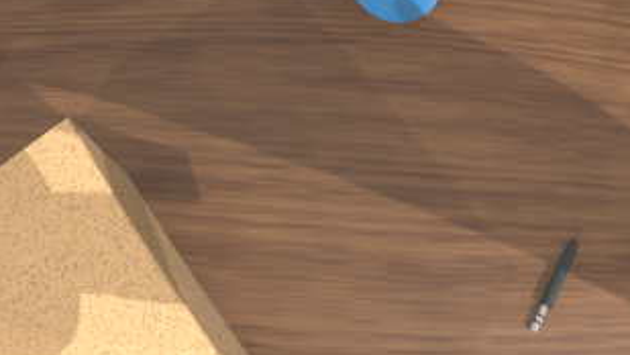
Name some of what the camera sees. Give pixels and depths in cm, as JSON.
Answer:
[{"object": "box", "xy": [143, 349], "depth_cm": 18.1}, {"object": "plug", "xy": [555, 282], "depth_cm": 26.6}]

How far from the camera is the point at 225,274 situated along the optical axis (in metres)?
0.271

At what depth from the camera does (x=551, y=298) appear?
0.263m

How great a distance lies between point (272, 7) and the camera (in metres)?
0.308

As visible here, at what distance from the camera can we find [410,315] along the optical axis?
0.267 m

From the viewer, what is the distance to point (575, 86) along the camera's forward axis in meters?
0.301

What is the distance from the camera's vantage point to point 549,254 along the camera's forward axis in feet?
0.906

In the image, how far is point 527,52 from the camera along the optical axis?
0.305m

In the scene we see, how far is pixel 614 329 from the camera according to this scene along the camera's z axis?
26.6 centimetres
